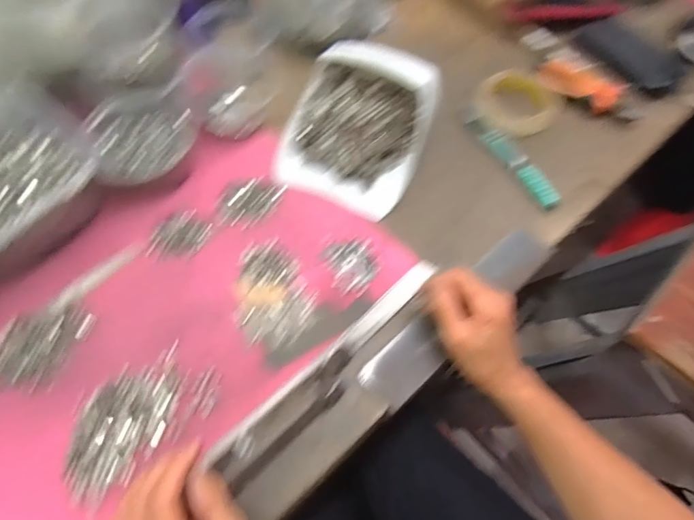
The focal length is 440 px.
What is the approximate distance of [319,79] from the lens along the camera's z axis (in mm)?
524

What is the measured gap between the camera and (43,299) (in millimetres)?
451

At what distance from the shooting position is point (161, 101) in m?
0.50

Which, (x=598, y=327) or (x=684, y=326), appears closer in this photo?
(x=684, y=326)

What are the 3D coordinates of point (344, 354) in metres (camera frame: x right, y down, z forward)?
(-0.003, 0.088, 0.410)

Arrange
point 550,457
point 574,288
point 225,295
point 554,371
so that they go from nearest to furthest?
point 550,457 < point 225,295 < point 554,371 < point 574,288

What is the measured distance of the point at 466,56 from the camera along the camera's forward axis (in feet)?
2.12

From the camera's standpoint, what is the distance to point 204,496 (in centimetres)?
31.8

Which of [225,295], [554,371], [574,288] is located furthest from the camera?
[574,288]

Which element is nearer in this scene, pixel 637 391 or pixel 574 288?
pixel 637 391

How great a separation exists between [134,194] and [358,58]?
29.7 cm

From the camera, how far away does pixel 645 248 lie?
2.508ft

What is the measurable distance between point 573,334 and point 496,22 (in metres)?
0.76

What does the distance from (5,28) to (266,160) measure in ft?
1.02

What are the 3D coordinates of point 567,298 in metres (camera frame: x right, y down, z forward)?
(0.506, 0.088, 1.009)

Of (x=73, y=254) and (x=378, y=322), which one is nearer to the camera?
(x=378, y=322)

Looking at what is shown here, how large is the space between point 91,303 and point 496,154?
1.571 ft

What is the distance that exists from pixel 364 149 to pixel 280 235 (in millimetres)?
138

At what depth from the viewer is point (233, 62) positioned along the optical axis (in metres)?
0.56

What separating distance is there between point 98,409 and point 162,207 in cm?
23.0

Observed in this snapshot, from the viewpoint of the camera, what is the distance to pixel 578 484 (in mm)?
368

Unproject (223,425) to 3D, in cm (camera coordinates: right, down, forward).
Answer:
(-10.6, 14.2, 37.7)

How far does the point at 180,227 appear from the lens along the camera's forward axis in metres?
0.47
